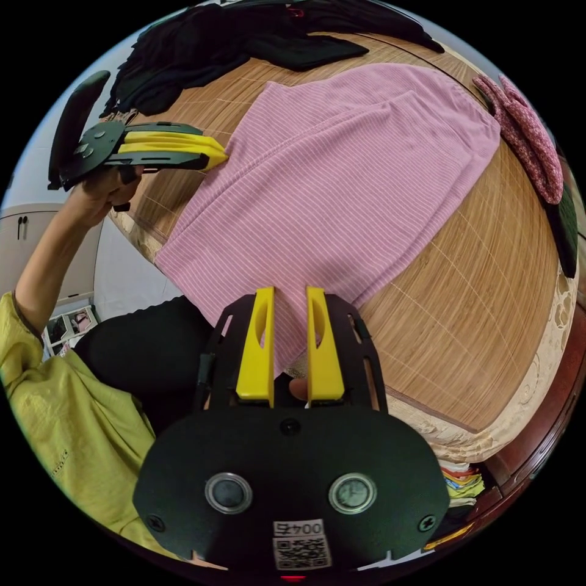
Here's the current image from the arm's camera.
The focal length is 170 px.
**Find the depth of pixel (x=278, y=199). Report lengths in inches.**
roughly 8.0 inches

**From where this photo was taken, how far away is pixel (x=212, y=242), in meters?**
roughly 0.226 meters

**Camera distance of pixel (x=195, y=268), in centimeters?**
roughly 23.5 centimeters

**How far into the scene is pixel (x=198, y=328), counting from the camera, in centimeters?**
roughly 32.0 centimeters

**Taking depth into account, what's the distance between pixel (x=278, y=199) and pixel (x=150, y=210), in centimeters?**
roughly 30.1 centimeters

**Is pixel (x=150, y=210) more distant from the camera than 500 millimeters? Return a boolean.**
false

